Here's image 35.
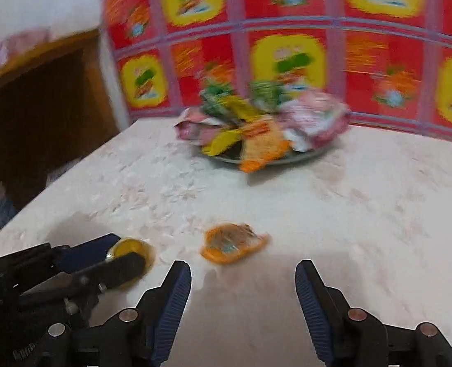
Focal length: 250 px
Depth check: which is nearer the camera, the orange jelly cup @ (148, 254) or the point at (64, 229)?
orange jelly cup @ (148, 254)
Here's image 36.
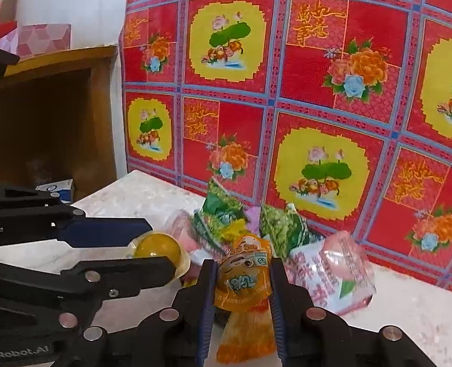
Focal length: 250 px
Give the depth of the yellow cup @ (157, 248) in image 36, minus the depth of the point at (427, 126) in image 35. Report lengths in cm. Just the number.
-15.9
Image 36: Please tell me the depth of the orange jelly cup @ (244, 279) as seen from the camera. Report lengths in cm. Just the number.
9.8
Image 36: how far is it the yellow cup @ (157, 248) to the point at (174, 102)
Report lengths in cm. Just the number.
28.8
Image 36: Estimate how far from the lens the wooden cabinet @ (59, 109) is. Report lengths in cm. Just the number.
51.7
